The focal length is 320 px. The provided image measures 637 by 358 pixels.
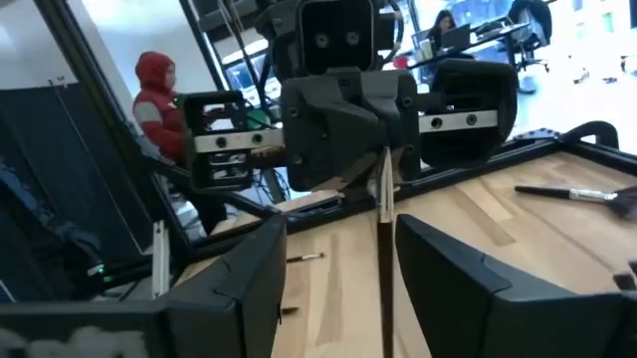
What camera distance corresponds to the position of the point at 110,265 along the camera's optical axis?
72.9 cm

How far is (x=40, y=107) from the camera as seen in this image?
271.2cm

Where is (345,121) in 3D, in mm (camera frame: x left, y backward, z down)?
(-12, -133, -22)

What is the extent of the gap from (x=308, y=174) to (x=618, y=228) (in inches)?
15.11

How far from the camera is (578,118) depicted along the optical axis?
2584 mm

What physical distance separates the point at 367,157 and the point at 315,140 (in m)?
0.04

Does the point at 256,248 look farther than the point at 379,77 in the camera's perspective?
No

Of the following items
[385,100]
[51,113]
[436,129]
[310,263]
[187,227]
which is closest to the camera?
[385,100]

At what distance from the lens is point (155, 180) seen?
23.86 inches

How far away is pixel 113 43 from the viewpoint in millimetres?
3478

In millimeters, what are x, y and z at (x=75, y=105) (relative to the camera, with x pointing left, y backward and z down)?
(2172, -2878, -628)

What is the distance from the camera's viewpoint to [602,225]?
0.36m

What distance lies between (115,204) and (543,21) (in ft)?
17.06

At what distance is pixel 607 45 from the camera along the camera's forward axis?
3.63 metres

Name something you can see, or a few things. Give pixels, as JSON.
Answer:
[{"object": "brush", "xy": [383, 214]}]

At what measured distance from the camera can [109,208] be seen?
117.89 inches

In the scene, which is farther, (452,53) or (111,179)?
(452,53)

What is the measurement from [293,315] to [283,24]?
331mm
